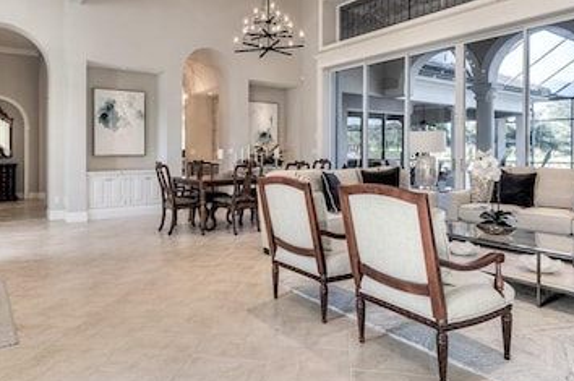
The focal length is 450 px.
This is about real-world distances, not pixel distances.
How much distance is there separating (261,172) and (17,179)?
7040 millimetres

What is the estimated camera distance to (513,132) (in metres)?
6.47

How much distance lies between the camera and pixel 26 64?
10.0 meters

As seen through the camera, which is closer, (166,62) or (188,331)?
(188,331)

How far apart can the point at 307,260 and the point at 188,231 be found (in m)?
3.47

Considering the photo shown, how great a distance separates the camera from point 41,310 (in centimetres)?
329

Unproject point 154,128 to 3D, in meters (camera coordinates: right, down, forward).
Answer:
(-2.48, -1.17, 8.23)

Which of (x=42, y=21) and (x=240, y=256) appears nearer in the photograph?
(x=240, y=256)

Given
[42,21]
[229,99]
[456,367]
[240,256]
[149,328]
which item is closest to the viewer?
[456,367]

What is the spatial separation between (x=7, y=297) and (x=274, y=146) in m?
6.19

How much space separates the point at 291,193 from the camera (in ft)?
10.2

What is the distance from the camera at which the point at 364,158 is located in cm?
901

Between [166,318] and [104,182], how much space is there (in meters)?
5.04

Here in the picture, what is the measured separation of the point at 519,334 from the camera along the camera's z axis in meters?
2.96

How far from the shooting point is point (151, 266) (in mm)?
4506

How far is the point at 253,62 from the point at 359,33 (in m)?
2.17

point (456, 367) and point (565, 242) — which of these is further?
point (565, 242)

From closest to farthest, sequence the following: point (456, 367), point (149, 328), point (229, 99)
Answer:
point (456, 367)
point (149, 328)
point (229, 99)

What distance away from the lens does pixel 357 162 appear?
30.0 ft

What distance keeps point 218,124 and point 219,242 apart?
4.00 m

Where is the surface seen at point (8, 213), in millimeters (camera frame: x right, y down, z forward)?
(-5031, 387, 8005)

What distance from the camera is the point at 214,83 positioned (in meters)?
9.23

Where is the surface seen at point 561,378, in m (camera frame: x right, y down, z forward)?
(1.38, 0.93, 2.42)
